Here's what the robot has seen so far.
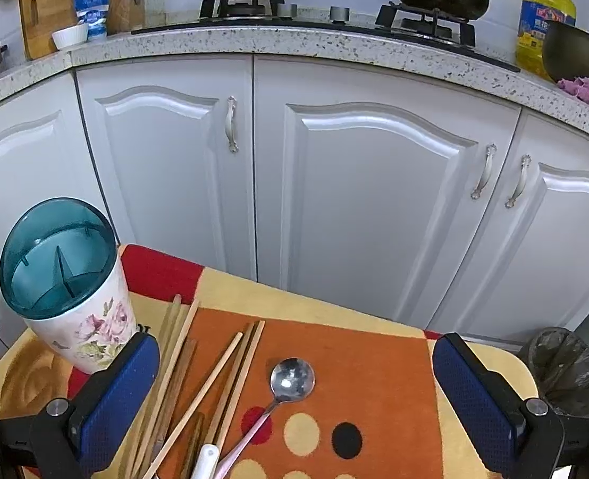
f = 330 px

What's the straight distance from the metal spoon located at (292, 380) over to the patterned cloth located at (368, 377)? 7.8 cm
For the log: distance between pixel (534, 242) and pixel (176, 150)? 75.2 cm
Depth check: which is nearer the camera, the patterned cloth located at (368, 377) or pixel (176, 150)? the patterned cloth located at (368, 377)
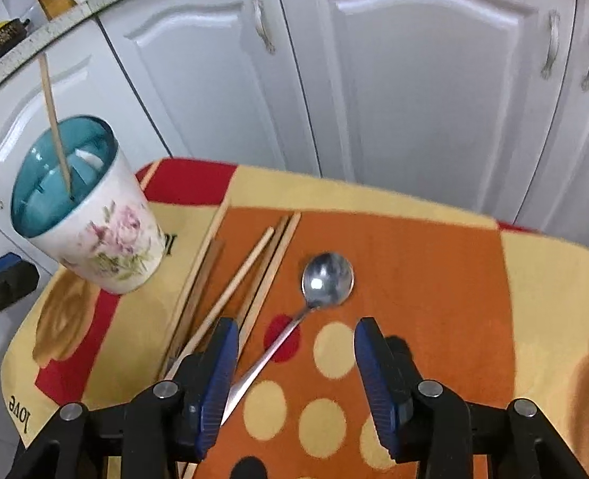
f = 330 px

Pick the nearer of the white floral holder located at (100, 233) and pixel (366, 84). the white floral holder located at (100, 233)
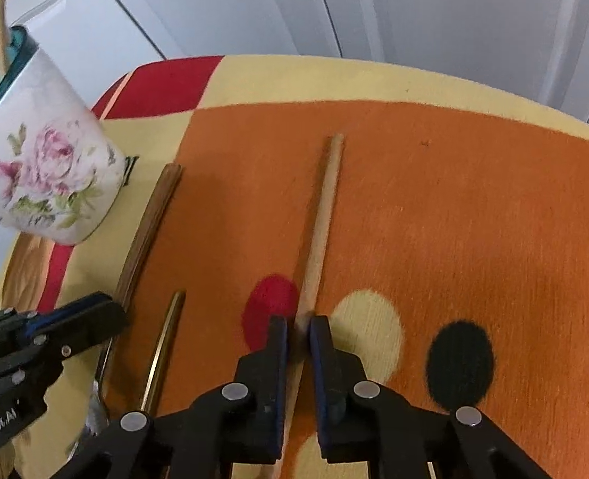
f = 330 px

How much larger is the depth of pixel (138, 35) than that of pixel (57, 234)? 40.4 cm
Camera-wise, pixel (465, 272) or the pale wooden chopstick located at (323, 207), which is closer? pixel (465, 272)
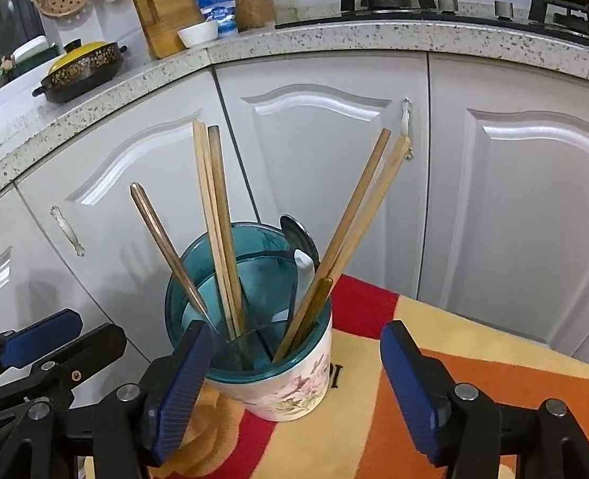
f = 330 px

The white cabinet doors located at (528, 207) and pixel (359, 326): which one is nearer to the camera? pixel (359, 326)
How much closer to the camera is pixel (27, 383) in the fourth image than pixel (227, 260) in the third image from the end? 19.8 cm
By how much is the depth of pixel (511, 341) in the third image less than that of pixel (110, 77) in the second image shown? 51.9 cm
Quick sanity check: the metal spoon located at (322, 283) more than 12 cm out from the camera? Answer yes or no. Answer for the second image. yes
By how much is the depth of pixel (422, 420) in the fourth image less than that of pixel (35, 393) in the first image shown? 16.1 cm
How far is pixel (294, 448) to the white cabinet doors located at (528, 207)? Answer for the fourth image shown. 49.7 cm
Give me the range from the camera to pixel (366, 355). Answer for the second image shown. 9.9 cm
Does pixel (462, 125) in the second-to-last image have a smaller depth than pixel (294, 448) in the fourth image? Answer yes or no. yes
